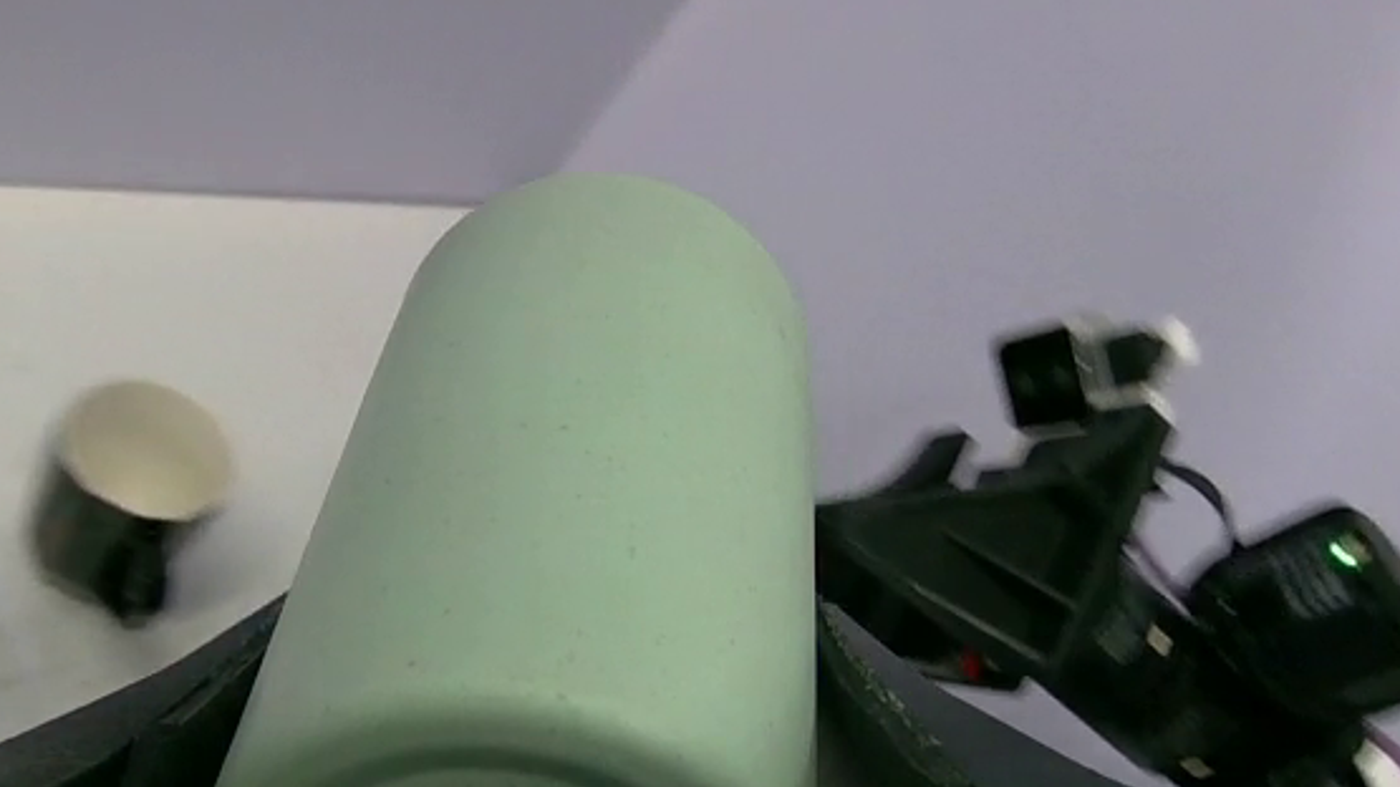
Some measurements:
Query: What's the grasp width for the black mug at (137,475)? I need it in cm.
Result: 7.3 cm or so.
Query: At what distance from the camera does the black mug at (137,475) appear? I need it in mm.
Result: Roughly 470 mm from the viewpoint.
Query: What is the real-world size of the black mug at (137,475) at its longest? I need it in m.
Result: 0.114 m end to end.
